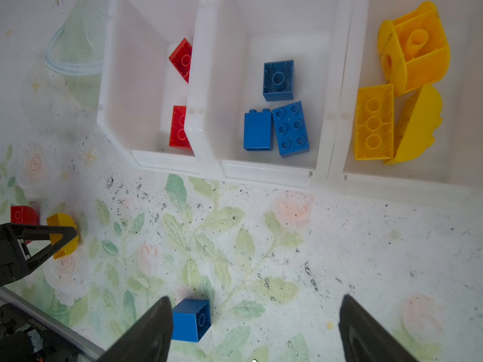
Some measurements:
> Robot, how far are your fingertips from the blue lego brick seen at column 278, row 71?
Around 8.4 inches to the blue lego brick seen at column 278, row 71.
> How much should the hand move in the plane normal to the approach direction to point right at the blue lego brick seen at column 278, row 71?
Aligning the claw with the blue lego brick seen at column 278, row 71 in gripper coordinates takes 0.9 inches to the right and 3.8 inches up.
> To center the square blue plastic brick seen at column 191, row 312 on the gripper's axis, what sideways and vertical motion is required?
The sideways and vertical offset from the gripper's axis to the square blue plastic brick seen at column 191, row 312 is 3.0 inches to the left and 5.6 inches down.
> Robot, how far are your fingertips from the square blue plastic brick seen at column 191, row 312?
Around 7.3 inches to the square blue plastic brick seen at column 191, row 312.
